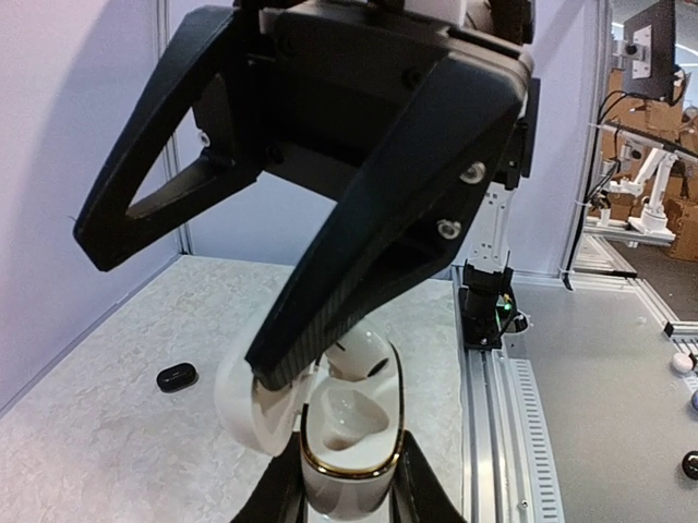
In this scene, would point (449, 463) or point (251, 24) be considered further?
point (449, 463)

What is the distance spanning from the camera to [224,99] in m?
0.102

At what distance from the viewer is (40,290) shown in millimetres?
529

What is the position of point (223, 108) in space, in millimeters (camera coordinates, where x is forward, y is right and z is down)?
(105, -38, -46)

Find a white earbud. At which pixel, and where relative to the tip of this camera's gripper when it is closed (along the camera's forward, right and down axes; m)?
(366, 353), offset (-0.005, 0.005, -0.029)

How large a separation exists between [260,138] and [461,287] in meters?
0.725

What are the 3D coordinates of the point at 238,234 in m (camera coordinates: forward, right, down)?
(0.961, -0.286, -0.057)

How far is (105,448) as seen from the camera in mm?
395

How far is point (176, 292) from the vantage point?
0.777 m

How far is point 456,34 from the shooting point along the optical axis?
0.274 ft

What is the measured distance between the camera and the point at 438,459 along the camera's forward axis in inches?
16.26

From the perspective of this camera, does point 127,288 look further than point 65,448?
Yes

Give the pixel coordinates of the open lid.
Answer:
[243, 404]

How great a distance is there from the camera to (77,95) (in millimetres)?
558

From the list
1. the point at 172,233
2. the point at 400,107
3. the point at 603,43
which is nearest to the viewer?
the point at 400,107

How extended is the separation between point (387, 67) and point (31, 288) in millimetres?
728

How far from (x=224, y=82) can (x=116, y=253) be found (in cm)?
5.8

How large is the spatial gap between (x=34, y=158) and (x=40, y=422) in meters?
0.451

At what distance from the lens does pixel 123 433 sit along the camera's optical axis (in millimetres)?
424
